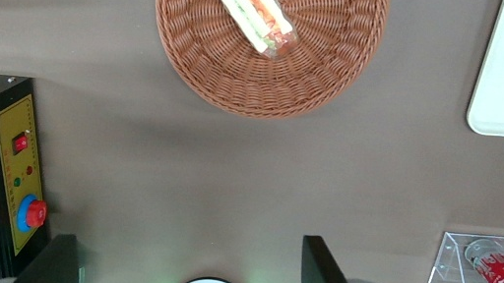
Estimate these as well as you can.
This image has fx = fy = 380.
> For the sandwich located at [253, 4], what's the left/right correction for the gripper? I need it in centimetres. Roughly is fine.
Roughly 5 centimetres to the right.
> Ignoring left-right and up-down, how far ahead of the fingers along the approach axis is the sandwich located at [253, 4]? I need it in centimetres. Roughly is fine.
I'd say 32 centimetres.
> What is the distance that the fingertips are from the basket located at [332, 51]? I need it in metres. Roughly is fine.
Estimated at 0.44 metres.
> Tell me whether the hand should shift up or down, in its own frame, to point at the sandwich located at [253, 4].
It's up in the gripper's frame.
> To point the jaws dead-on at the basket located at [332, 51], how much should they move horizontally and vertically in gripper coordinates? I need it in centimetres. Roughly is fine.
It's 17 centimetres to the right and 8 centimetres up in the gripper's frame.
